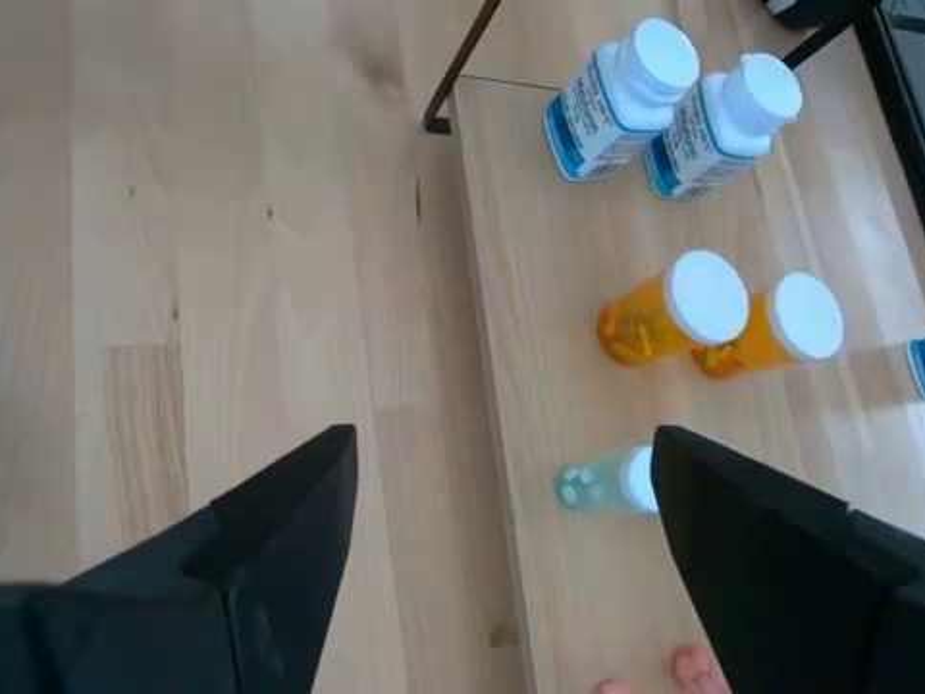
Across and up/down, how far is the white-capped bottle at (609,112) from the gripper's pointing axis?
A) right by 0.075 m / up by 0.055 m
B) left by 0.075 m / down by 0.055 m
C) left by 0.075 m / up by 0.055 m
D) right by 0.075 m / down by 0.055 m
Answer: A
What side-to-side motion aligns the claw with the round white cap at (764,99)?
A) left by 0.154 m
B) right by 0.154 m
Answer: B
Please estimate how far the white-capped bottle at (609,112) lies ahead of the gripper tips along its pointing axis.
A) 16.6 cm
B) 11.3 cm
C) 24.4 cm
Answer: C
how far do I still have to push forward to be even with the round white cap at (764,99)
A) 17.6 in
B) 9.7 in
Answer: B
